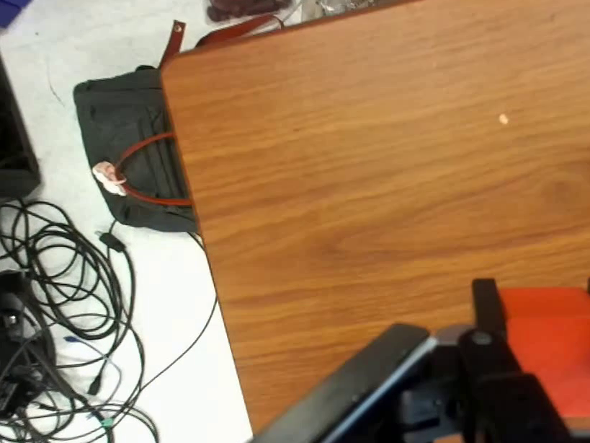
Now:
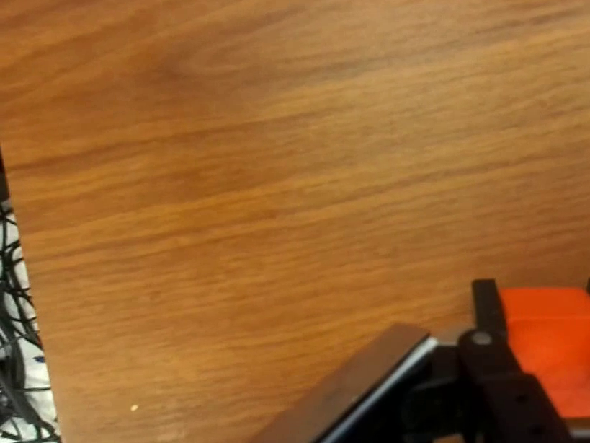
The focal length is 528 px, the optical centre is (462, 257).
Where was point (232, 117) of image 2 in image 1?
[371, 276]
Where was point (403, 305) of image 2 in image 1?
hidden
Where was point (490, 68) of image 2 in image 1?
[531, 255]
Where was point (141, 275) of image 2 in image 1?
[311, 368]
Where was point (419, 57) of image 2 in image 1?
[489, 246]
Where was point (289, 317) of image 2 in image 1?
hidden
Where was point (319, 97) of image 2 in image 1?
[426, 266]
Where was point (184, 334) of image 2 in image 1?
hidden
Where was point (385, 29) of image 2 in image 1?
[468, 229]
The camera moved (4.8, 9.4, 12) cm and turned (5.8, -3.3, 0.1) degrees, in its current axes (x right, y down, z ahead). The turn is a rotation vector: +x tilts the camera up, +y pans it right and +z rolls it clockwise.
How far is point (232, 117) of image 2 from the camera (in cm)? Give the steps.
Same point in image 1: (371, 276)
Lens distortion: small
Corrected for the turn = (371, 276) rotated by (-5.8, 3.3, -0.1) degrees = (401, 330)
Shift in y = 330 − 117 = 213 px
Pixels from centre = 330 − 257 = 73 px
Depth = (focal length × move down − pixels from centre × move ahead) ÷ shift = (528 × 9.4 − 73 × 12) ÷ 213 = (4963.2 − 876) ÷ 213 = 4087.2 ÷ 213 = 19.2 cm
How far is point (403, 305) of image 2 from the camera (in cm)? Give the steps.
Same point in image 1: hidden, so can't triangulate
Depth by eye ≈ 19.0 cm
